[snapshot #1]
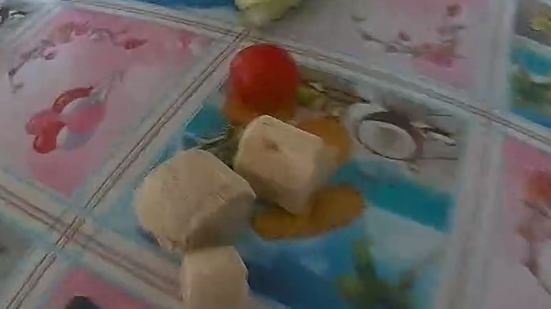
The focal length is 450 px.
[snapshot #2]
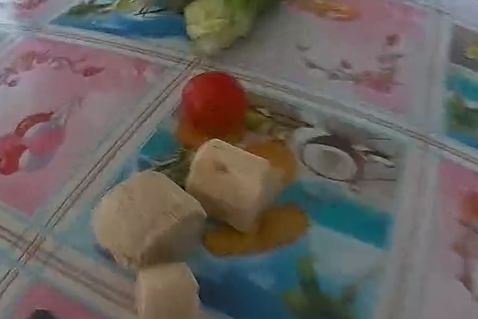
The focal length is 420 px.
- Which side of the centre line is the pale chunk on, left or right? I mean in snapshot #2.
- left
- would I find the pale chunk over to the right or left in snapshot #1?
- left
